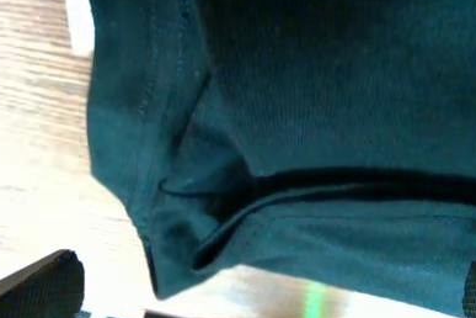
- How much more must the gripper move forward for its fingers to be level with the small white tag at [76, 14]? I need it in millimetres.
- about 45 millimetres
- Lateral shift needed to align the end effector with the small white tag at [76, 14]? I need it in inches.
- 2.2 inches to the left
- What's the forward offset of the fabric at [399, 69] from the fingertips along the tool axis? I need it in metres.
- about 0.026 metres
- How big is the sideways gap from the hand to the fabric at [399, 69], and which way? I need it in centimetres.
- 3.1 centimetres to the right
